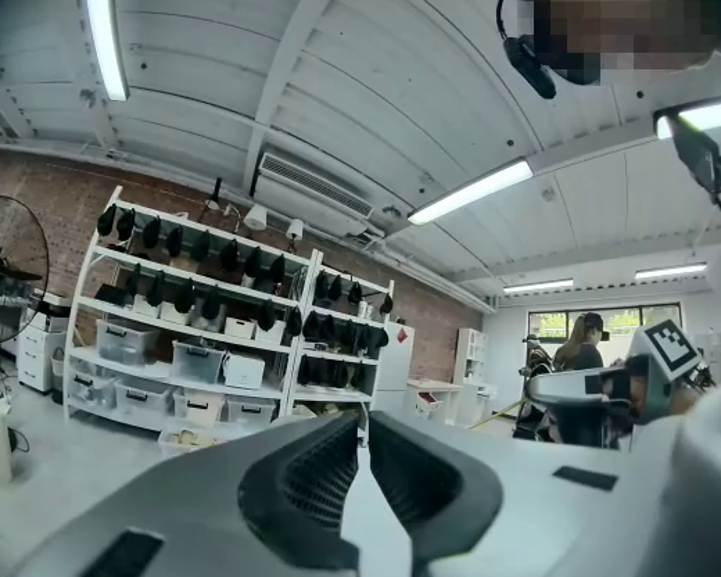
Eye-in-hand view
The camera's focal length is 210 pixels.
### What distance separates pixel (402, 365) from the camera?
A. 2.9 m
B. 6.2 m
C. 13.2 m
A.

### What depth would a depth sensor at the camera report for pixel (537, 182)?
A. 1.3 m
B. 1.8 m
B.

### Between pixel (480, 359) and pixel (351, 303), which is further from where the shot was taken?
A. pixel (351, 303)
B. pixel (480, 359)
B.

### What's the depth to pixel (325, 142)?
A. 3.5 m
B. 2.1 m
B.

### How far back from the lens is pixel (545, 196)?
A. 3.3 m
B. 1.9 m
B.

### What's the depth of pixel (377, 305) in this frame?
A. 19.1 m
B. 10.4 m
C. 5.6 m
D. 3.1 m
D.

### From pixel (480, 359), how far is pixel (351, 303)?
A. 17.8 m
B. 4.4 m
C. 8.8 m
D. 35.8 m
B.

